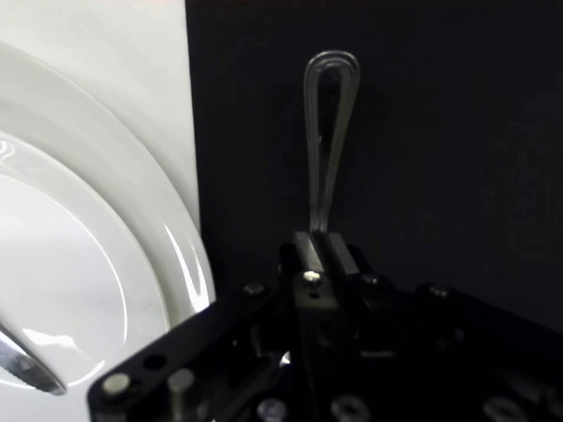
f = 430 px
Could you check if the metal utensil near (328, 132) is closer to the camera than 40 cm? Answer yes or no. yes
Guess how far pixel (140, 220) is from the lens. about 18.1 cm
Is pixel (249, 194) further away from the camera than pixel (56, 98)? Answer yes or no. yes
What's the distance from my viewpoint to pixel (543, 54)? about 17.0 cm
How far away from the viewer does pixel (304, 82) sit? about 17.6 cm
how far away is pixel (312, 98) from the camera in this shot about 17.5 cm
